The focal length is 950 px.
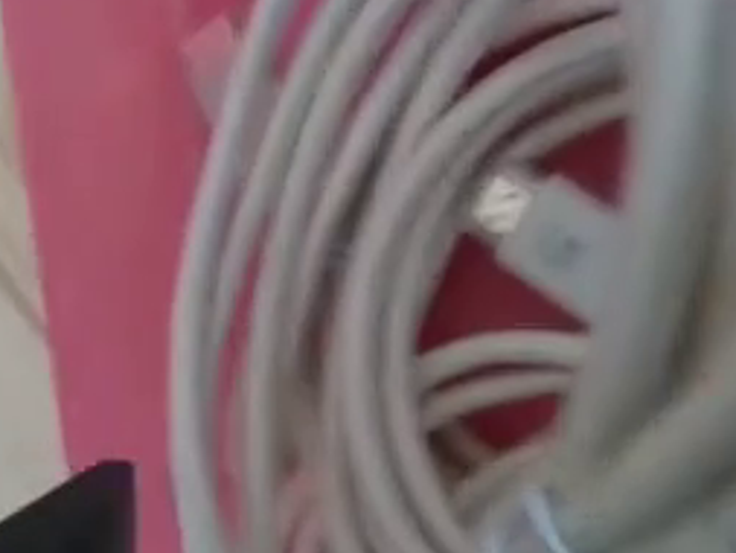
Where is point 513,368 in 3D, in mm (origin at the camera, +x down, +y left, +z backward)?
(18, -27, -184)

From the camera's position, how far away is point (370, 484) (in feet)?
0.563

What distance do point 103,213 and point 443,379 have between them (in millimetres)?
99

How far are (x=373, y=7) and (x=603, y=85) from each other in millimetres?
45

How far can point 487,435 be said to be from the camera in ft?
0.608

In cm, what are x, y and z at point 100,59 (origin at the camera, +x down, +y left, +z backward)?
(-5.2, 6.5, -22.8)

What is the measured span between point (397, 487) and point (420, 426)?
1.2 centimetres

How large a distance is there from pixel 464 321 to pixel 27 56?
131 millimetres

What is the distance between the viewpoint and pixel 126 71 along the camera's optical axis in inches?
8.92

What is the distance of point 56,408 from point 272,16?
0.122 m

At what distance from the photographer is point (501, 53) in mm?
185

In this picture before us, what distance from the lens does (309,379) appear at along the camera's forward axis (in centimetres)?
18.4

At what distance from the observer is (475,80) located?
0.609 ft

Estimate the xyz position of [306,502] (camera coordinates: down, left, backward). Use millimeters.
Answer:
(44, 12, -182)

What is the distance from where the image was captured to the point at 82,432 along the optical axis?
0.779 feet

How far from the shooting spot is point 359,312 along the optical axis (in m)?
0.179

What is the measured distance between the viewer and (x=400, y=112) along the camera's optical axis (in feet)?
0.597
